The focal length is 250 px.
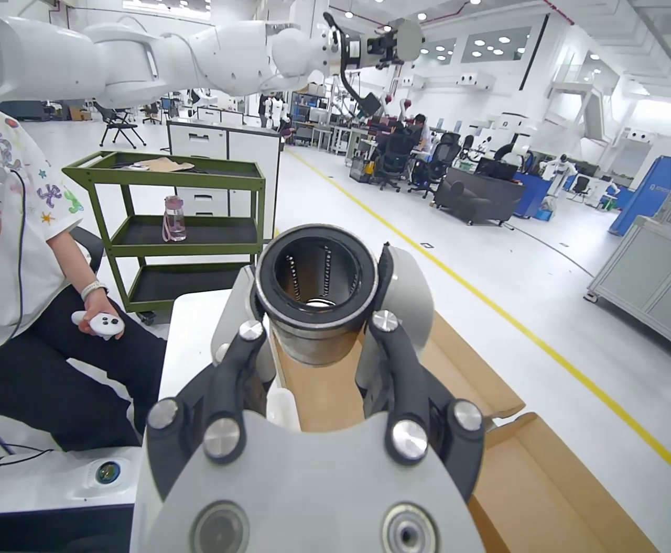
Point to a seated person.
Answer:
(47, 294)

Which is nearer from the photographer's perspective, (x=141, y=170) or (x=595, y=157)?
(x=141, y=170)

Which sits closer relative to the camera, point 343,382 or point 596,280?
point 343,382

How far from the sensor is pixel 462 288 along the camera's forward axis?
193.9 centimetres

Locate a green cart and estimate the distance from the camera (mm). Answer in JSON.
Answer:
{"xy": [158, 220], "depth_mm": 1303}

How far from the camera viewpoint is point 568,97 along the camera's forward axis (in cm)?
424.9

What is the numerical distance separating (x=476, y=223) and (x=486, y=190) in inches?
20.22

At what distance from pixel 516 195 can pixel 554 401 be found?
9.213 feet

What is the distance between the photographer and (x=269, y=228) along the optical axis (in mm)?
2126

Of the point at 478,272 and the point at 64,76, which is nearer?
the point at 64,76

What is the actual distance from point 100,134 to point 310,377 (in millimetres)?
5554

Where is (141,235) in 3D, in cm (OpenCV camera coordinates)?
(-89.9, -14.4, 118.3)

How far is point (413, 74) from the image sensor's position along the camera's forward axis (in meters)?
5.76

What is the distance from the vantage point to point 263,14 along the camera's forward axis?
15.348 feet

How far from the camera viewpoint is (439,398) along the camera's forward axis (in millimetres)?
73

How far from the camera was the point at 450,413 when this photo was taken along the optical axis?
0.219 ft

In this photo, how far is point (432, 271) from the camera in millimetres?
2095

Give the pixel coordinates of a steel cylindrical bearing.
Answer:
(315,294)

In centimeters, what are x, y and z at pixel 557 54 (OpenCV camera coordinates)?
(415.4, -381.2, 397.9)

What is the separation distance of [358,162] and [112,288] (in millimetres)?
4110
